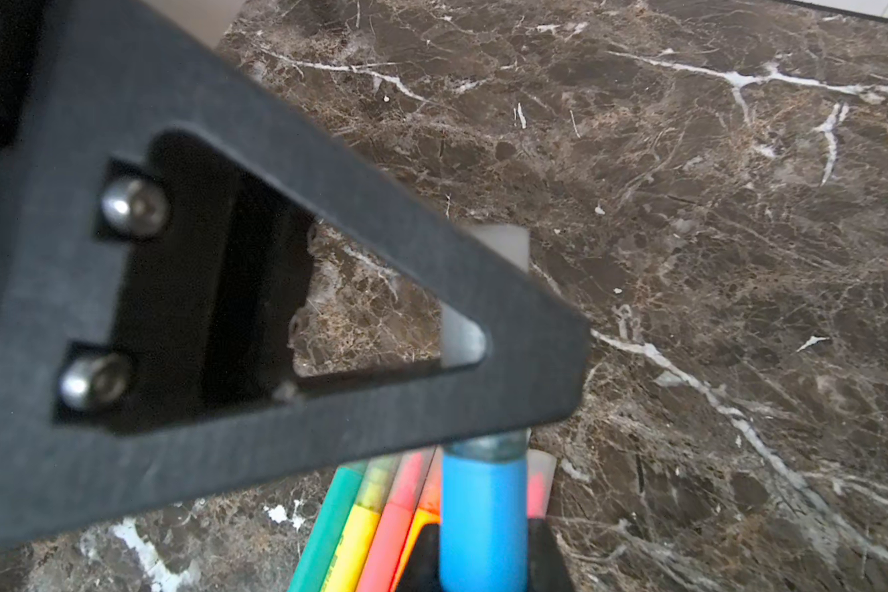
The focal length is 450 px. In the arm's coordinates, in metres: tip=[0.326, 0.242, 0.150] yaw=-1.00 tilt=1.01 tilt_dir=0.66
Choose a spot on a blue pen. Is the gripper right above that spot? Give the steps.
Blue pen: at (483, 538)
Spot straight below the gripper: (486, 547)
Offset right in the image ≈ 0.003 m
Offset up in the image ≈ -0.001 m
Image right, in the arm's axes = (cos(yaw), sin(yaw)) = (cos(-1.00), sin(-1.00)) = (0.540, -0.841)
Image up, in the arm's axes = (-sin(yaw), cos(yaw)) = (0.841, 0.540)
Move = offset right × image right + offset up × image up = 0.003 × (0.540, -0.841) + (-0.001) × (0.841, 0.540) = (0.001, -0.003) m
Goal = tip + move = (0.326, 0.242) + (0.001, -0.003) = (0.327, 0.239) m
Distance to move = √(0.001² + (-0.003)²) = 0.003 m
Lined up (within 0.02 m)? 0.003 < 0.02, so yes
